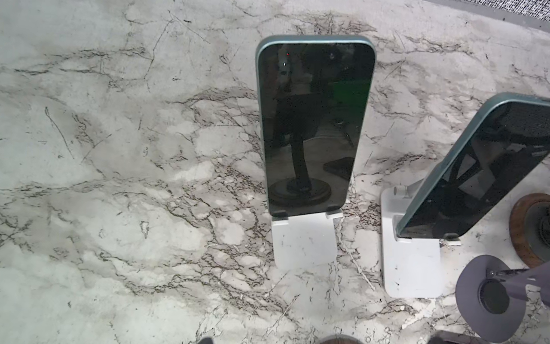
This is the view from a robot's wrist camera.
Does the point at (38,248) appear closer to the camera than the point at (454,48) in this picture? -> yes
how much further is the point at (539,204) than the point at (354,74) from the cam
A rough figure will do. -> Roughly 13 centimetres farther from the camera.
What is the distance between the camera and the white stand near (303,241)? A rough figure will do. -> The white stand near (303,241) sits about 29 centimetres away.
